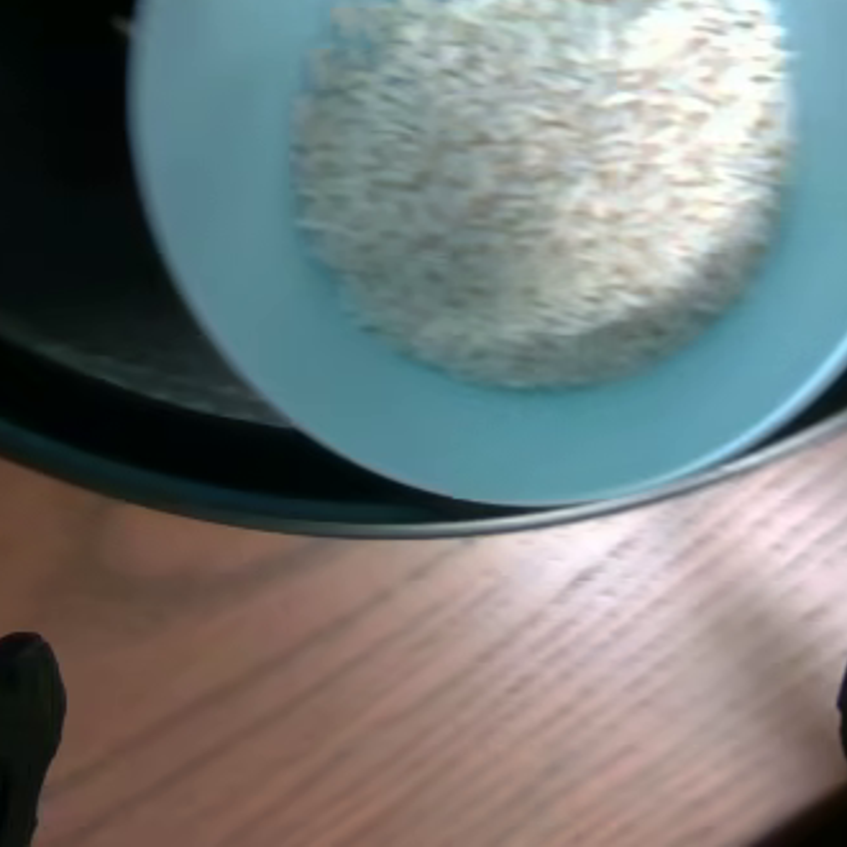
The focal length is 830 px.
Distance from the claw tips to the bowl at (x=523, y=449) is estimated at 5.9 cm.
